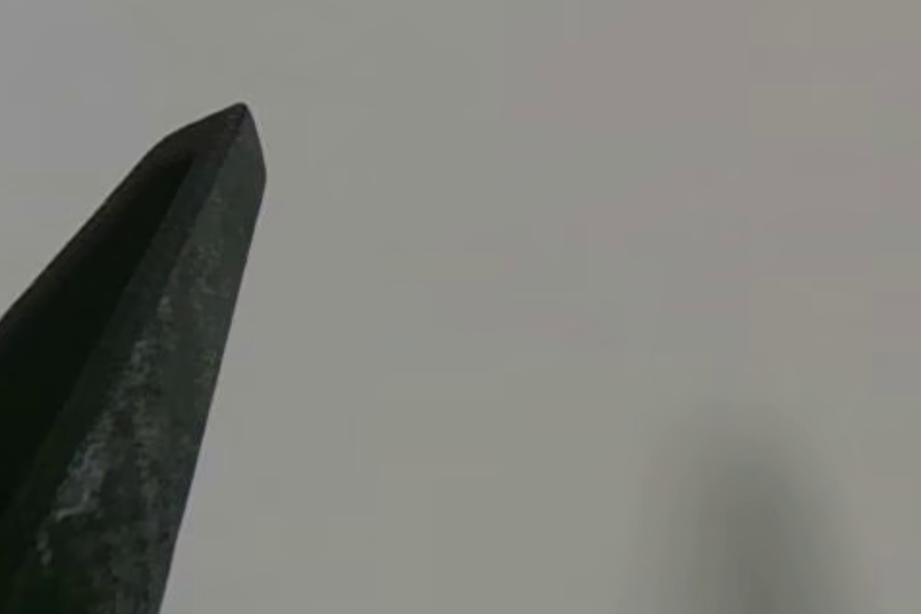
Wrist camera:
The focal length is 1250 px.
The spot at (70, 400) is 116 millimetres above the table.
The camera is 183 millimetres above the table.
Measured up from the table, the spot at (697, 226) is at 0 millimetres.
